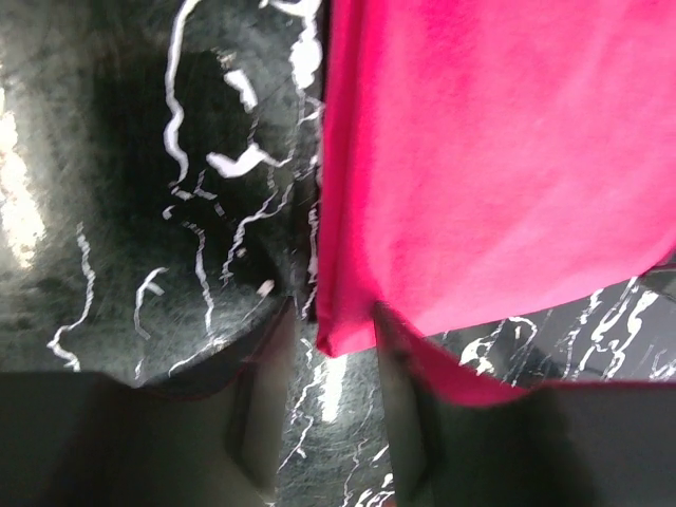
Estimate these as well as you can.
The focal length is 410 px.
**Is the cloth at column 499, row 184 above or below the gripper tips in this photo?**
above

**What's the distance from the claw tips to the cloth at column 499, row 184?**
76 millimeters

